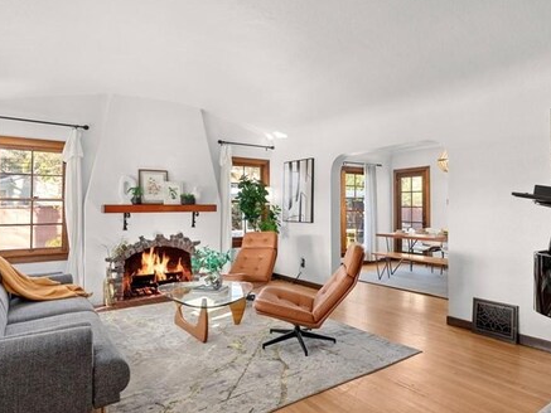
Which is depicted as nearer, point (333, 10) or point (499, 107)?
point (333, 10)

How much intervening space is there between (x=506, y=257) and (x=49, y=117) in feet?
19.5

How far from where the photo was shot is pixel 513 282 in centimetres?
354

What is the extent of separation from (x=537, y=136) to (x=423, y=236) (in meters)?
3.40

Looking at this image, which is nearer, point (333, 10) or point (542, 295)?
point (542, 295)

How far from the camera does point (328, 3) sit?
2706mm

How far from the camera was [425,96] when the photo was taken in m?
4.13

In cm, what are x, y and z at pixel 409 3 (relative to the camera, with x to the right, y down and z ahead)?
(95, -143, 263)

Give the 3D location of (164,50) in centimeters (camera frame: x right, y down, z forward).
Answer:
(-110, -154, 378)

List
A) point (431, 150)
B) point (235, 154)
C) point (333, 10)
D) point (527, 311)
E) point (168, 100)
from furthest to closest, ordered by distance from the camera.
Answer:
point (431, 150)
point (235, 154)
point (168, 100)
point (527, 311)
point (333, 10)

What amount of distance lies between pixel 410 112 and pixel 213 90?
253 cm

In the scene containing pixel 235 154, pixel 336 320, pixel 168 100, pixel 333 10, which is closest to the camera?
pixel 333 10

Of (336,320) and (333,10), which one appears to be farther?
(336,320)

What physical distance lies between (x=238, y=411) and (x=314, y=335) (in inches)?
52.4

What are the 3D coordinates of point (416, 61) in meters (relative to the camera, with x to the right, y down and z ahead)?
(1.31, -1.34, 3.43)

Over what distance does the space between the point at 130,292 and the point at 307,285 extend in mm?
2741

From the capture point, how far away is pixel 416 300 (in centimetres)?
515

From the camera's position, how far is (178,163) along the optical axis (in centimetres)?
594

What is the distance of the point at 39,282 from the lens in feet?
12.9

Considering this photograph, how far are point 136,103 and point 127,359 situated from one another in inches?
149

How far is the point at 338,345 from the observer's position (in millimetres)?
3460

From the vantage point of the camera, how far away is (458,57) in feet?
10.7

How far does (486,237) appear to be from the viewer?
3781 millimetres
